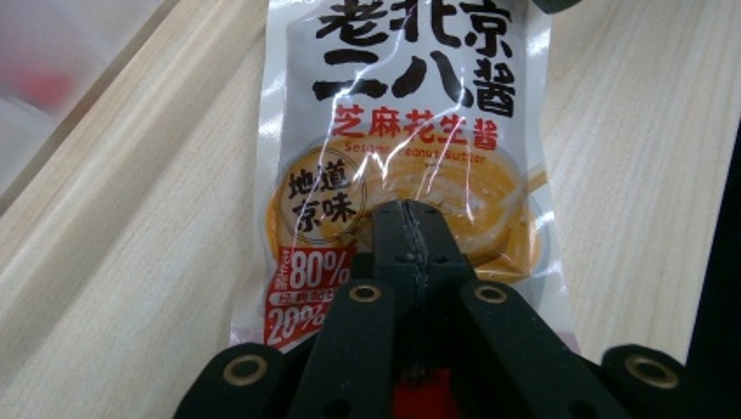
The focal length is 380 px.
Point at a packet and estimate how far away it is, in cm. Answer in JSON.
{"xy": [404, 81], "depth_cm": 10.3}
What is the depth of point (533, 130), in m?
0.127
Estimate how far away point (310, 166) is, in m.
0.102
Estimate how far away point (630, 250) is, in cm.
12.3
